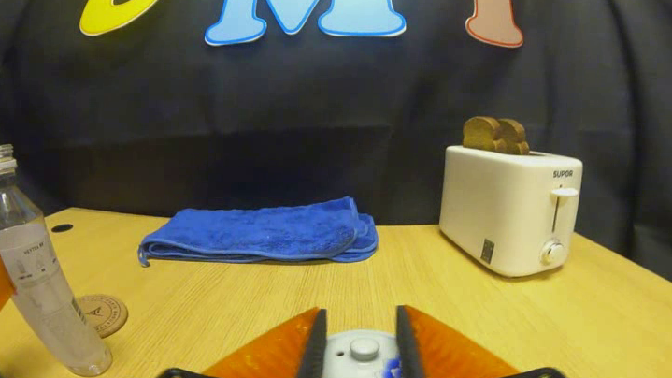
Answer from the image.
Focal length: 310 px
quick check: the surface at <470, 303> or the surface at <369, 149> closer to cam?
surface at <470, 303>
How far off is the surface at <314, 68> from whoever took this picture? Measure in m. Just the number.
0.460
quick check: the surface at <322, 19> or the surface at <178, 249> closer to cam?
surface at <178, 249>
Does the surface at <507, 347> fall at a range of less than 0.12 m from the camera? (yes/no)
No
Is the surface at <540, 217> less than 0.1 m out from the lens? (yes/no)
No
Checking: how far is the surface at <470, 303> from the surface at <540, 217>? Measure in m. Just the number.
0.135
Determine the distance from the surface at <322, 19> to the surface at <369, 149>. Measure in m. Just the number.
0.273
